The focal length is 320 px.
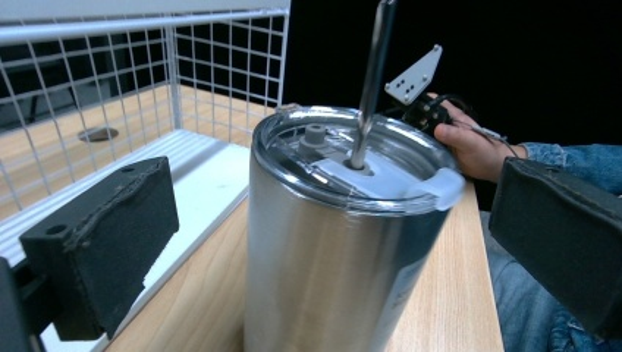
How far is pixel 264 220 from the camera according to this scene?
122 mm

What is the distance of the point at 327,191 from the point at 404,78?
334 mm

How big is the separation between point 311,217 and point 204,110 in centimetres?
49.9

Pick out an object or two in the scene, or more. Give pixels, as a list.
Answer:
- metal straw (371,81)

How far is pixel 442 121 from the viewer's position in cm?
39.2

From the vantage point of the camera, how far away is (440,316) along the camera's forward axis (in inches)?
10.33

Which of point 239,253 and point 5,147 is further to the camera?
point 5,147

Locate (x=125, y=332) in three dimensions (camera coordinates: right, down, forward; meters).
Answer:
(-0.127, 0.107, 0.217)

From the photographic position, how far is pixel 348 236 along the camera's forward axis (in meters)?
0.106

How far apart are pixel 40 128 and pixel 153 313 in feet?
1.199

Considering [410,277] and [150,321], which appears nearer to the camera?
[410,277]

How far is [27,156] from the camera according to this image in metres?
0.372

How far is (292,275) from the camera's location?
0.122m

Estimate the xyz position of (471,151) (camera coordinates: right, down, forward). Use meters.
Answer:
(0.199, -0.030, 0.393)

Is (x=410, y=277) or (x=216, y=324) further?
(x=216, y=324)

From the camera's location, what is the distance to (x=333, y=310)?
0.407 feet

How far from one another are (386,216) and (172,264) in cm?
21.5

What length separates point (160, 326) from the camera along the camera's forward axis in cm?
22.3
